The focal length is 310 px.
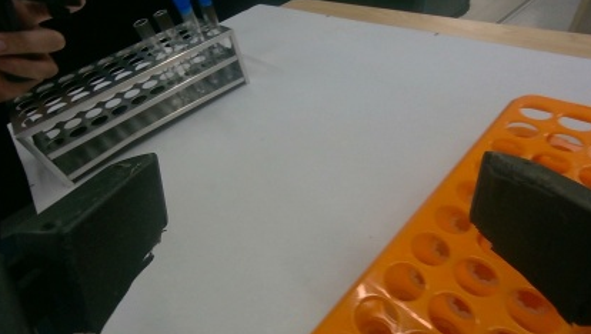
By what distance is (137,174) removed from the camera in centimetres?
7.4

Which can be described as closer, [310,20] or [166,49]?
[166,49]

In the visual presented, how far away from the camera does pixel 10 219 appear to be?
1.191m

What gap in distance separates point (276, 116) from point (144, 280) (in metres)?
0.206

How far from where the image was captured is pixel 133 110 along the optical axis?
0.337 metres

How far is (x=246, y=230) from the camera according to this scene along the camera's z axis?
244 millimetres

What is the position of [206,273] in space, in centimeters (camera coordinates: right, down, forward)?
(-6.4, 7.7, 22.4)

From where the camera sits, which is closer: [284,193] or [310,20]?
[284,193]

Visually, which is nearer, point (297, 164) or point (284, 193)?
point (284, 193)

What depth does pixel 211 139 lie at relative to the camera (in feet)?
1.118

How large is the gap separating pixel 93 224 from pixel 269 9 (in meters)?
0.651

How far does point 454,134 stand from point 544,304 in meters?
0.175

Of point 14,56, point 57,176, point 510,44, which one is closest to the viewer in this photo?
point 14,56

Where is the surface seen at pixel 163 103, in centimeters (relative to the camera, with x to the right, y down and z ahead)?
(-15.6, -7.5, 36.6)

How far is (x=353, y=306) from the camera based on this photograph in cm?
14.1

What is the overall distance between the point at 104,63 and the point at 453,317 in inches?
16.43

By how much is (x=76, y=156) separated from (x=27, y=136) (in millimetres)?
50

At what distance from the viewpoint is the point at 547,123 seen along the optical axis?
19.9 cm

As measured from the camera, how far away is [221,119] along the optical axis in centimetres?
36.5

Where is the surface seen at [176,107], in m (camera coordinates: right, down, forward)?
(-0.143, -0.071, 0.370)

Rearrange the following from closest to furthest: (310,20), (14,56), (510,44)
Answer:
(14,56)
(510,44)
(310,20)

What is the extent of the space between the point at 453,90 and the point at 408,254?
0.768ft

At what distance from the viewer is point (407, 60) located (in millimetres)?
380
